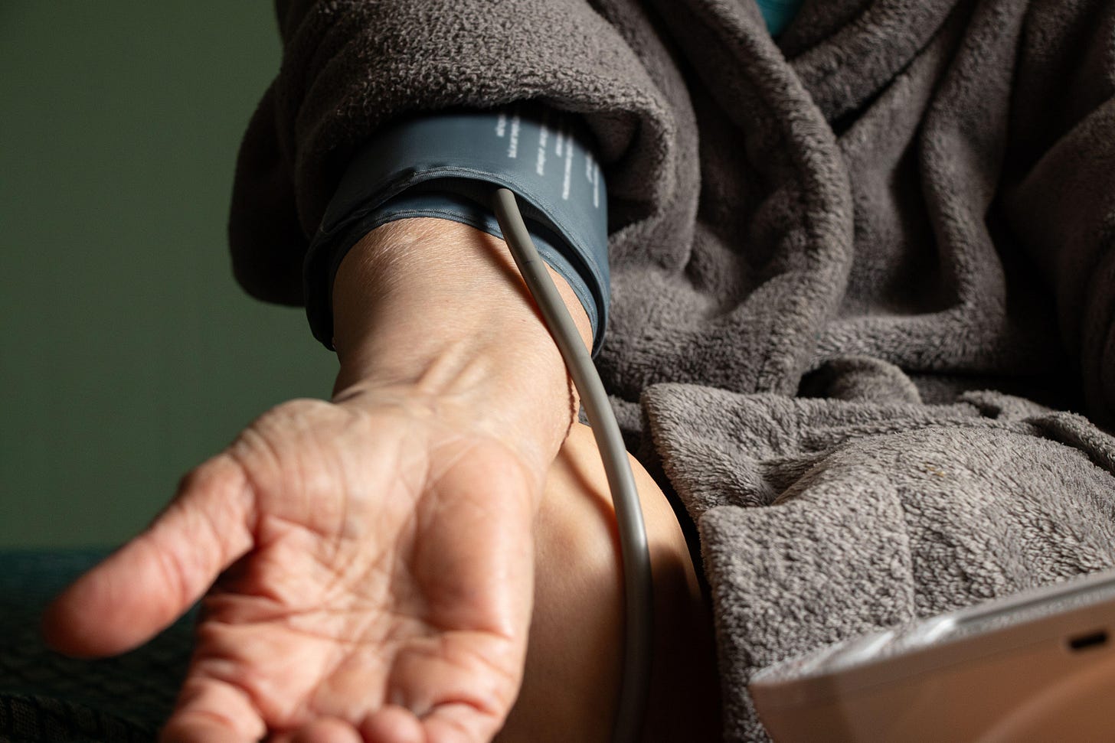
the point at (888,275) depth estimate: 56 centimetres.
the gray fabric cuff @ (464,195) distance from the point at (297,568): 18 centimetres.
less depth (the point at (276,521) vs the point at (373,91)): The point at (276,521).
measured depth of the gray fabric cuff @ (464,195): 44 centimetres.
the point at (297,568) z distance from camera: 30 centimetres.
